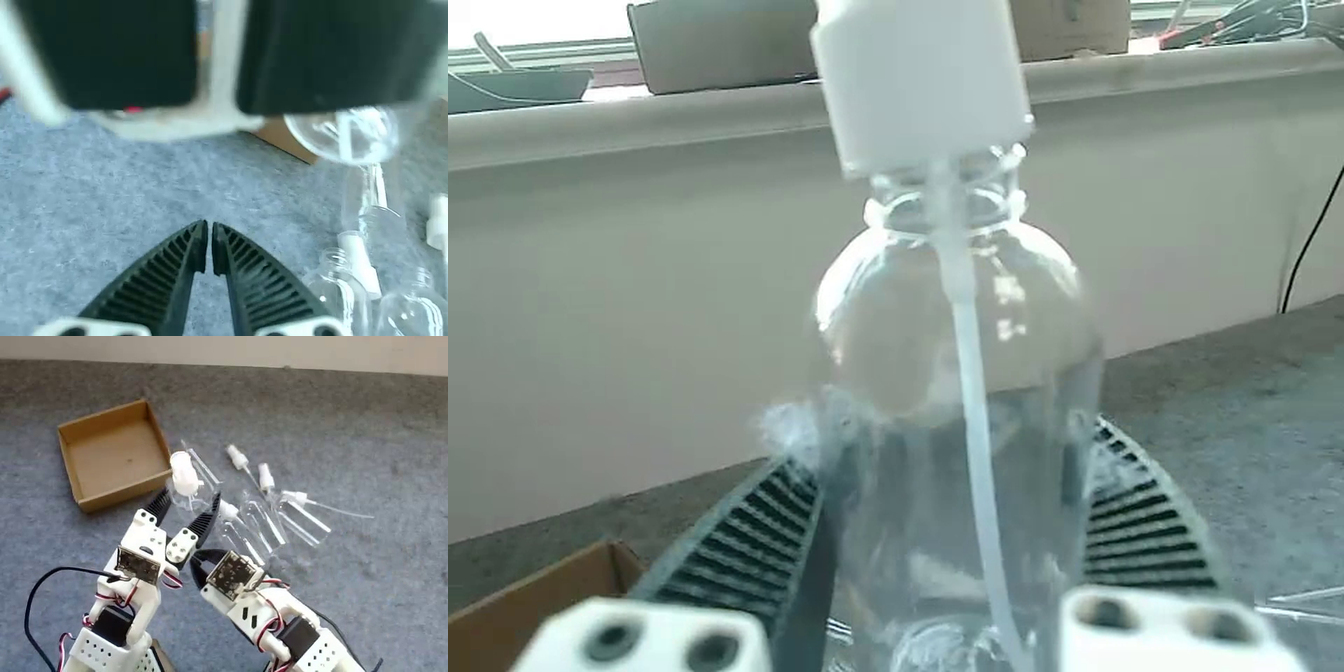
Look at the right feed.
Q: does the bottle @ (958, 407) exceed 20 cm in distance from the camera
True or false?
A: false
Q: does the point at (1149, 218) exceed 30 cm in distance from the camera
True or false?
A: true
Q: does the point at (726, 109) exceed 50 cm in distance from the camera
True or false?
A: false
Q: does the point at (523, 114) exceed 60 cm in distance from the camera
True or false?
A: false
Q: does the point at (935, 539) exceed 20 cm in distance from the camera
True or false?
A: false
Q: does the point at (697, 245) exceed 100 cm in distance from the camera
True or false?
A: false
